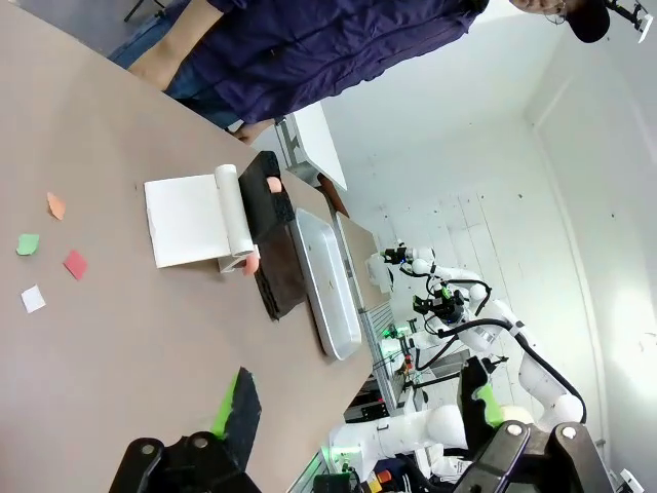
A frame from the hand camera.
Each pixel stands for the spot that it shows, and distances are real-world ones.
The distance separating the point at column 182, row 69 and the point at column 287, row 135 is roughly 0.85 m.
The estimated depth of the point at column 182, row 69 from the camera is 0.63 m.
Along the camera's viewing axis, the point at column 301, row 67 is 0.65 m out.
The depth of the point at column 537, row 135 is 3.59 m.
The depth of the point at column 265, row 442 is 0.46 m.
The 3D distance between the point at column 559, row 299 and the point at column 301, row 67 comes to 3.89 m.
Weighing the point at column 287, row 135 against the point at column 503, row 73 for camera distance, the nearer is the point at column 287, row 135.
